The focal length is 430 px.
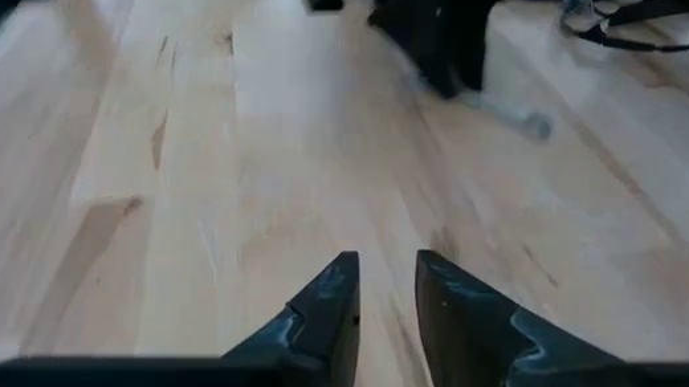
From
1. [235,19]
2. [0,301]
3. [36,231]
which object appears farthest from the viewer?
[235,19]

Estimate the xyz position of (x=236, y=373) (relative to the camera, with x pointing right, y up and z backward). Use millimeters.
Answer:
(-9, -15, -35)

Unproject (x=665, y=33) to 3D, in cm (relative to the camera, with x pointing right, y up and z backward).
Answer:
(29.9, 14.9, -40.4)

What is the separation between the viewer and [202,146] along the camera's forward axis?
260mm

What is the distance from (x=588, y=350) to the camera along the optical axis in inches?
2.42

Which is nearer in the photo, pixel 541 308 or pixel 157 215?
pixel 541 308

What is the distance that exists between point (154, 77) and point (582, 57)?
341 mm

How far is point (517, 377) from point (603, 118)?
0.981 ft

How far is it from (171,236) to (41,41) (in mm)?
245

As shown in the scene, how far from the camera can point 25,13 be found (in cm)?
37.2

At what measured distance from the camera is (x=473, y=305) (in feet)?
0.248

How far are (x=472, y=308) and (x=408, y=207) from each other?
15.9 cm

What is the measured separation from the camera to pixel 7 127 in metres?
0.265

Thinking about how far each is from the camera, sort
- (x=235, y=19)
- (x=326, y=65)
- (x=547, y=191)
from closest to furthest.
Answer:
(x=547, y=191) → (x=326, y=65) → (x=235, y=19)

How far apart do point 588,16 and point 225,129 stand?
36.8 centimetres

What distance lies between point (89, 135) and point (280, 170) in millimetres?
121

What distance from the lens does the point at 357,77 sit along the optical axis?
0.324 metres

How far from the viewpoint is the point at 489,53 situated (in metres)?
0.362

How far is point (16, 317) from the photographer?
17.8 centimetres

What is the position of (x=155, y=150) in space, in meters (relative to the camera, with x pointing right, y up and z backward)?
(-0.112, 0.025, -0.256)

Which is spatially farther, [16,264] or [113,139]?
[113,139]

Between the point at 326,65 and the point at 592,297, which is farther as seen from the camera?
the point at 326,65

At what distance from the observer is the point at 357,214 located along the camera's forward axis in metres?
0.228
